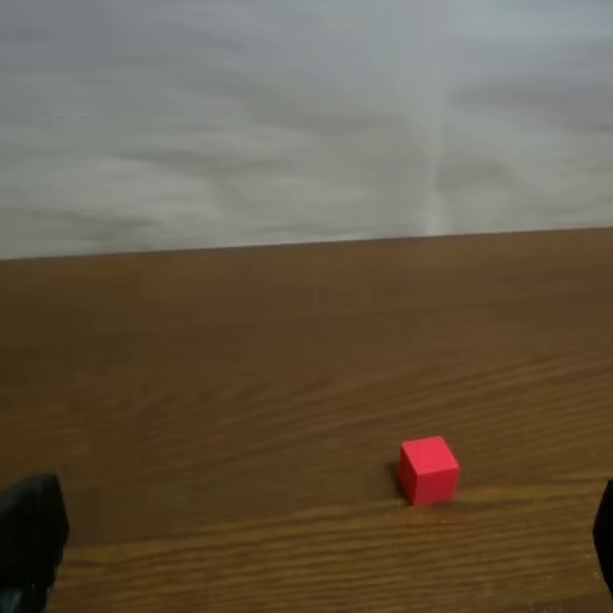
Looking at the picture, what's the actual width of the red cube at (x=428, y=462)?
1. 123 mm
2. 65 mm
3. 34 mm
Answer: 3. 34 mm
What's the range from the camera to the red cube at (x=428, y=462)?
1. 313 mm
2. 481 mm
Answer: 1. 313 mm
